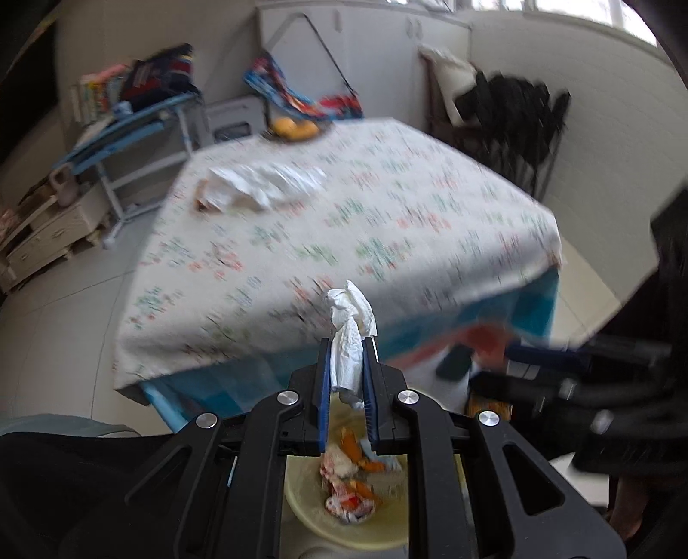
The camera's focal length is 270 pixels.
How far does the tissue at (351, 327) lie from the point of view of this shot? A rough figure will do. Around 4 in
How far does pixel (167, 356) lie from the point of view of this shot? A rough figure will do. Around 7 in
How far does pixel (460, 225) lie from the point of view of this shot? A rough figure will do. Around 9 in
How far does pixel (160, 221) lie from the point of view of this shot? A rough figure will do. Around 11 in
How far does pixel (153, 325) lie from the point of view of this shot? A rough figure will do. Around 7 in
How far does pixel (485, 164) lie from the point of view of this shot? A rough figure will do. Around 45 in
